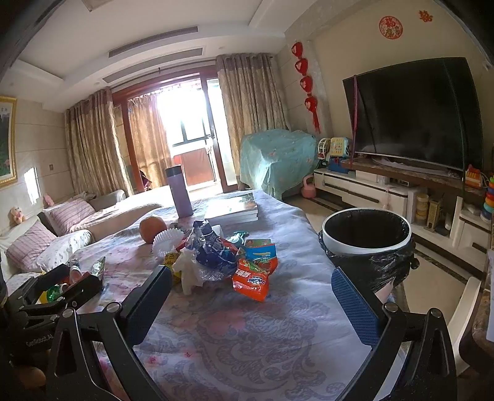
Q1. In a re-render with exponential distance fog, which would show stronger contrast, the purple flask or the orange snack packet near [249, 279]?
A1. the orange snack packet

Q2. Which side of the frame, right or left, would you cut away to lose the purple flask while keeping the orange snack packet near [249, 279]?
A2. left

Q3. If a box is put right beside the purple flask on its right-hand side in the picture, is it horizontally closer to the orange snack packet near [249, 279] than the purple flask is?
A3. yes

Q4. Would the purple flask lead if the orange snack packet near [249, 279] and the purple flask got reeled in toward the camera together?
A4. no

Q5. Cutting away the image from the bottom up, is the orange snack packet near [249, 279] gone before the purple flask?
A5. yes

